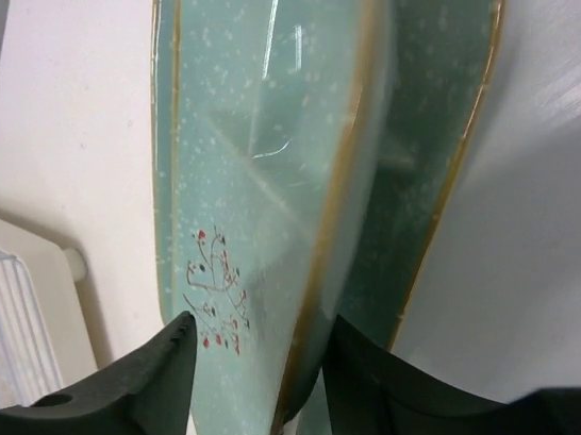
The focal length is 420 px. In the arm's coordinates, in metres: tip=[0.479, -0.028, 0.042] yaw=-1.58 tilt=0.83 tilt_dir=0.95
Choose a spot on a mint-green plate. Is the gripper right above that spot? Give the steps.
Mint-green plate: pixel (446, 45)
Going straight down, the gripper lands at: (338, 275)
Offset right in the picture ≈ 0.038 m
Offset up in the picture ≈ 0.088 m
Picture right, in the arm's axes = (cos(yaw), sin(yaw)) = (cos(-1.58), sin(-1.58)) = (-0.009, -1.000)
Picture up, in the arm's axes = (-sin(yaw), cos(yaw)) = (1.000, -0.009)
Move = offset right × picture right + offset up × picture up = 0.038 × (-0.009, -1.000) + 0.088 × (1.000, -0.009) = (0.088, -0.039) m
New position = tip + move = (0.479, -0.028) + (0.088, -0.039) = (0.567, -0.067) m
Distance to move = √(0.088² + (-0.039)²) = 0.096 m
Lined up (within 0.02 m)? 0.096 ≥ 0.02, so no
